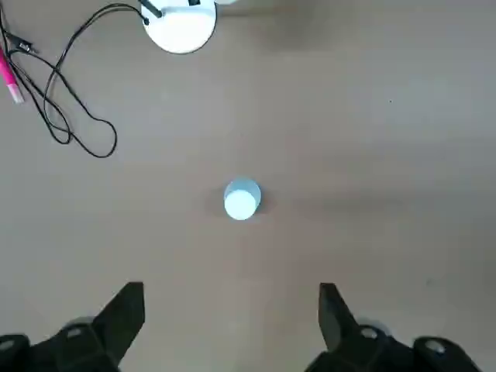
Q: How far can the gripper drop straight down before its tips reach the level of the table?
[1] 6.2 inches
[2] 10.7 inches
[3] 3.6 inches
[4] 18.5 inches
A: 4
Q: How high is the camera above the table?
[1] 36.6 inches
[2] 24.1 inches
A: 2
